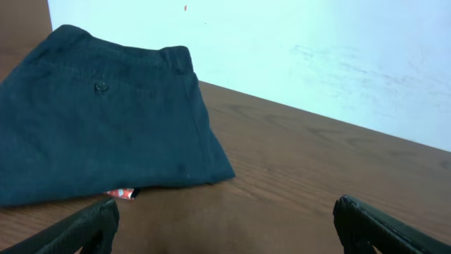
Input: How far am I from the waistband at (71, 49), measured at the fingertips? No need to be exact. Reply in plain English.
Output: Around 33 centimeters to the waistband.
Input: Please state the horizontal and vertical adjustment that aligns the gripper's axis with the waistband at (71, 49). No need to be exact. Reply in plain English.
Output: You'd move 21 centimeters to the left and 3 centimeters up.
